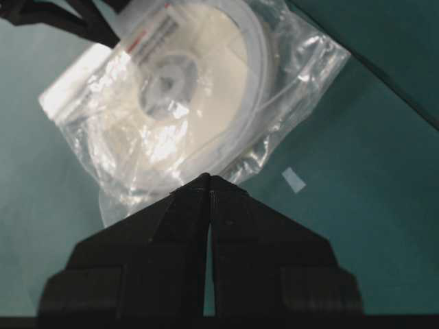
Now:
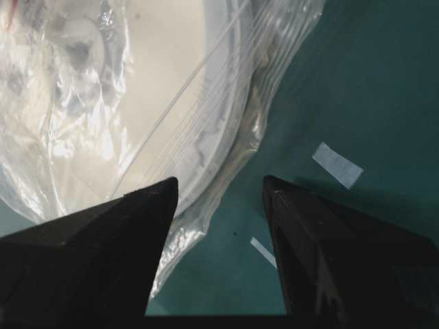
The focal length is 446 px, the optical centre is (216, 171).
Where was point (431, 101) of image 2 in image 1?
[346, 157]
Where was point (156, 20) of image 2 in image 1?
[220, 79]
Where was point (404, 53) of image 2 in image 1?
[340, 132]
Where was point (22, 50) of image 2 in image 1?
[130, 71]
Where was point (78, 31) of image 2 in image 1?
[171, 71]
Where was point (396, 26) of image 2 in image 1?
[340, 118]
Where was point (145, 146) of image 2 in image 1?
[189, 145]
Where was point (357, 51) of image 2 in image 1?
[318, 125]
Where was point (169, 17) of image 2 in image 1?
[228, 80]
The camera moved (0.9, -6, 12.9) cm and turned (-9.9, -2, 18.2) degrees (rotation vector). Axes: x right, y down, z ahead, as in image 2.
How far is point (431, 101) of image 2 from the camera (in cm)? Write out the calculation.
In image 1: (346, 157)
Lens distortion: small
Corrected for the turn = (346, 157) rotated by (9.9, 2, -18.2) degrees = (343, 35)
Shift in x = 343 - 431 = -88 px
Pixels from centre = 343 - 216 = 127 px
Depth = (focal length * move right - pixels from centre * move ahead) / shift = (446 * 0.9 - 127 * 12.9) / (-88) = (401.4 - 1638.3) / (-88) = -1236.9 / (-88) = 14.1 cm
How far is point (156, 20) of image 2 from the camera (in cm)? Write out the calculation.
In image 1: (220, 79)
Lens distortion: small
Corrected for the turn = (220, 79) rotated by (9.9, 2, -18.2) degrees = (193, -3)
Shift in x = 193 - 156 = 37 px
Pixels from centre = 193 - 216 = -23 px
Depth = (focal length * move right - pixels from centre * move ahead) / shift = (446 * 0.9 - (-23) * 12.9) / 37 = (401.4 - (-296.7)) / 37 = 698.1 / 37 = 18.9 cm
